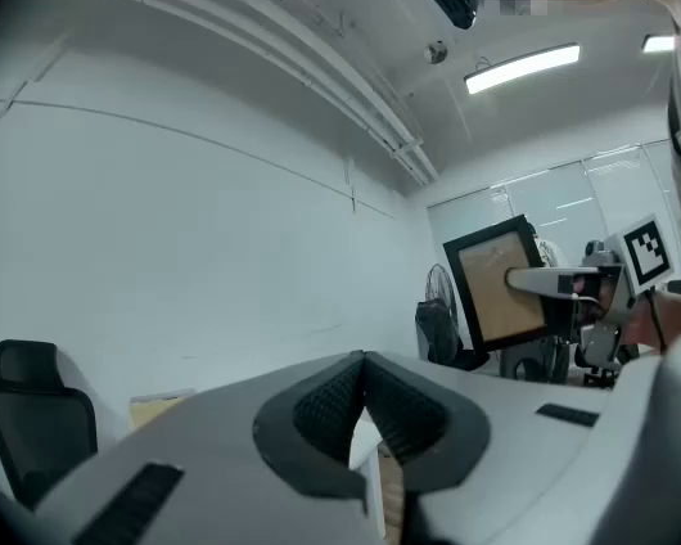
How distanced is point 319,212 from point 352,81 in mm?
1053

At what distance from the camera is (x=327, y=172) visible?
159.4 cm

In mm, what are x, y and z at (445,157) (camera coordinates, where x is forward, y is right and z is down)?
(2436, 1610, -1786)

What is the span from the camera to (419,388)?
6.8 cm

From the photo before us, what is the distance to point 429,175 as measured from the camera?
2485mm

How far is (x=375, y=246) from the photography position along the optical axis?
1.93 metres

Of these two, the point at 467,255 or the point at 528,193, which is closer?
the point at 467,255

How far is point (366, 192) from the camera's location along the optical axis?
2.01m

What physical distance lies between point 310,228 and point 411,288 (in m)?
1.62

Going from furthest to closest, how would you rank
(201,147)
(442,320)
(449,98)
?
(449,98) > (442,320) > (201,147)

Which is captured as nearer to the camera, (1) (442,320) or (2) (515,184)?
(1) (442,320)

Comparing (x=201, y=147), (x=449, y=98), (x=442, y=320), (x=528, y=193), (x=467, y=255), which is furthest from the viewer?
(x=449, y=98)

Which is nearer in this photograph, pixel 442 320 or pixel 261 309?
pixel 261 309

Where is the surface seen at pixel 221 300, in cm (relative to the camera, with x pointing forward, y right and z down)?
(87.3, -56.9, 13.9)

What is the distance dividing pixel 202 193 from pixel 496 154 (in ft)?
11.04

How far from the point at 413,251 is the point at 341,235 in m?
1.49

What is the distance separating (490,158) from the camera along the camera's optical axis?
6.570ft

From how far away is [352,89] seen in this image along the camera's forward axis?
46.59 inches

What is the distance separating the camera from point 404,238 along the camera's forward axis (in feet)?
8.19

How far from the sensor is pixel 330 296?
138.8 centimetres

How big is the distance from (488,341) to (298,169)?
152.5 cm

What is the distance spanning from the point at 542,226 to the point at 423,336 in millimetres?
2070

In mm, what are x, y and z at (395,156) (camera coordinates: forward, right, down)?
(1911, 603, -1323)
